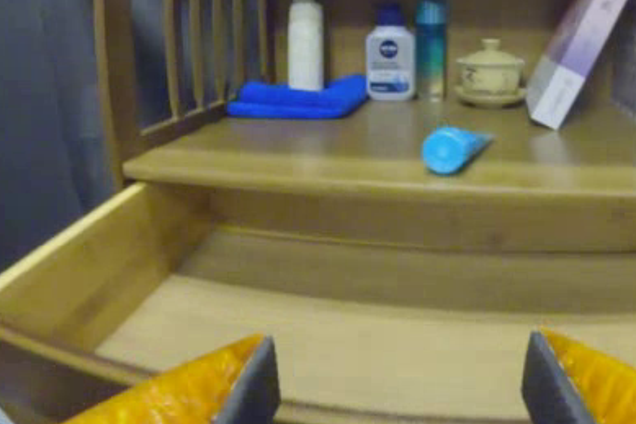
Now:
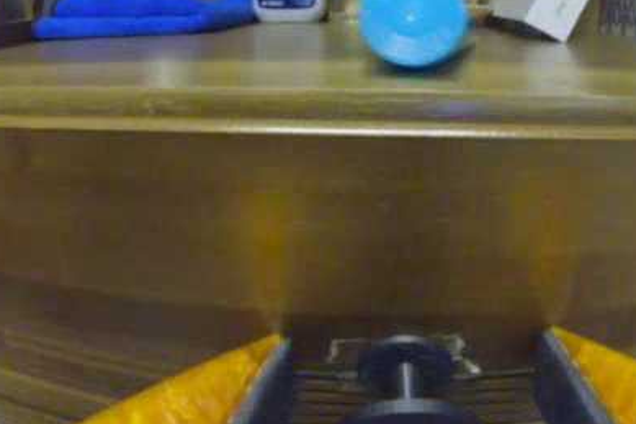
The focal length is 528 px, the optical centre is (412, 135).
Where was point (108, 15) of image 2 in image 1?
[274, 104]
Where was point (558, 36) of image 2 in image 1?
[553, 127]
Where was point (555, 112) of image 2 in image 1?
[490, 193]
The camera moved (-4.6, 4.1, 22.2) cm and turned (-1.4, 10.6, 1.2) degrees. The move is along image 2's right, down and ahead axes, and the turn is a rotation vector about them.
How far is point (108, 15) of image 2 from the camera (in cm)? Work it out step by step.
In image 1: (274, 104)
Lens distortion: too large to triangulate
Depth by eye ≈ 30.4 cm
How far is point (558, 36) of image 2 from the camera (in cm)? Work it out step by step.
In image 1: (553, 127)
Lens distortion: too large to triangulate
Depth by eye ≈ 30.0 cm
